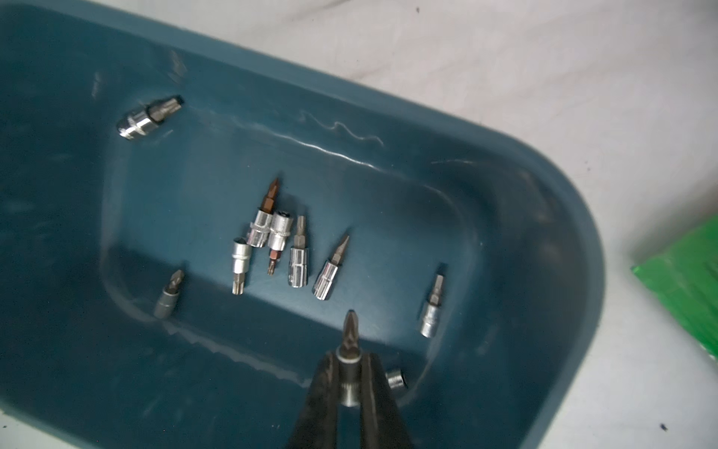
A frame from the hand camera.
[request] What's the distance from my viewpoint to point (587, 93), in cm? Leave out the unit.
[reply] 12
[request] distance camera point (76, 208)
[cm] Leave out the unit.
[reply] 14
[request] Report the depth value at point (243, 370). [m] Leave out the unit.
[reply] 0.16
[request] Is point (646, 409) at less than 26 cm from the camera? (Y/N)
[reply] Y
